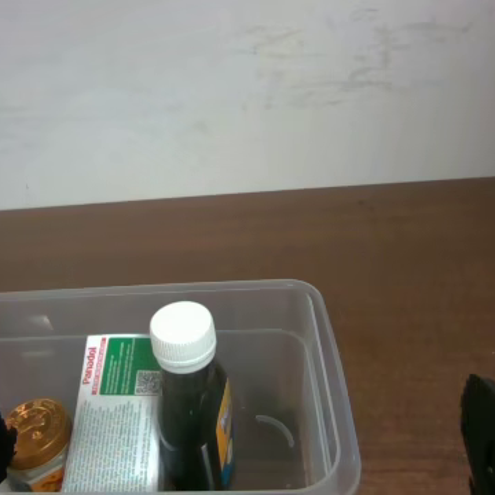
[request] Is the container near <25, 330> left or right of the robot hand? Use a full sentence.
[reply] To grasp the container near <25, 330>, the jaws have to slide left.
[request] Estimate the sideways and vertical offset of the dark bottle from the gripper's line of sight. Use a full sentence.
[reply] To point right at the dark bottle, I need to shift 0.8 centimetres to the left and 10.2 centimetres down.
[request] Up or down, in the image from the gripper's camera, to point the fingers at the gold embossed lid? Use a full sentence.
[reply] In image space, the end effector points at the gold embossed lid after moving down.
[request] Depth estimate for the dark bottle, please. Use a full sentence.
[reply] Relative to the camera, the dark bottle sits at a depth of 22.0 centimetres.
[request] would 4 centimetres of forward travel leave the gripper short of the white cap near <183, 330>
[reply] yes
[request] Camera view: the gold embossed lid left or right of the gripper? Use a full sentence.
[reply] In this image, the gold embossed lid sits on the gripper's left.
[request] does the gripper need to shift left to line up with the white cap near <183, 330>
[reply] yes
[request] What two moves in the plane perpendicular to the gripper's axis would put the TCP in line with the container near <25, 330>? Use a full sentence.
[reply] The in-plane displacement from the gripper axis to the container near <25, 330> amounts to 13.1 centimetres to the left and 11.1 centimetres down.
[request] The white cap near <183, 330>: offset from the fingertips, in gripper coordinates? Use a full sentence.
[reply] The TCP reaches the white cap near <183, 330> after a tool-frame translation of 1.4 centimetres to the left, 5.0 centimetres down and 9.9 centimetres forward.
